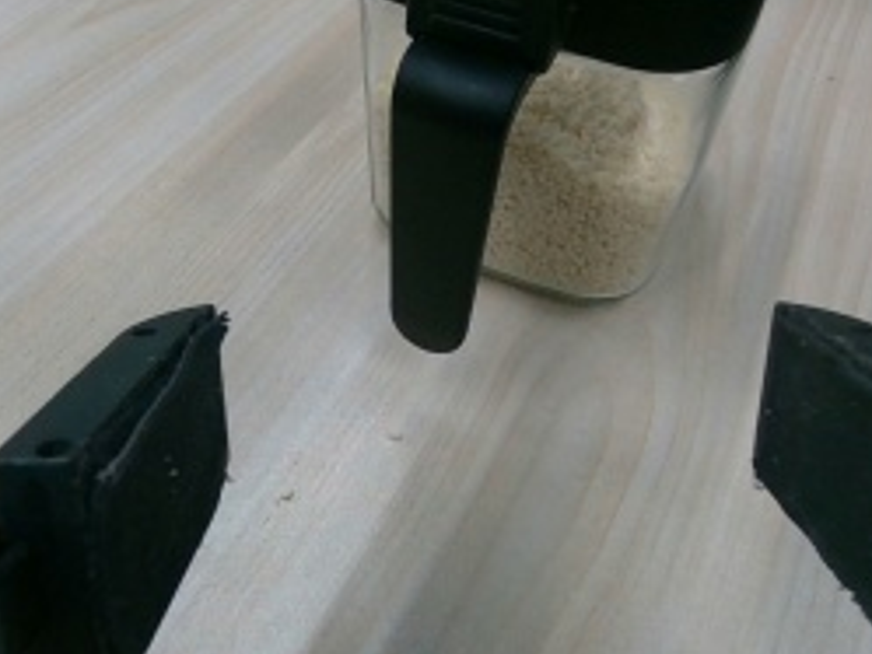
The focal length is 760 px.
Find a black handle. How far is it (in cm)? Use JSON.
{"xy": [457, 89], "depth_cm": 11.2}
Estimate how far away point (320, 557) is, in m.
0.141
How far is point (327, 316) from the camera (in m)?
0.175
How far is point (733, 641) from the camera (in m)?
0.133
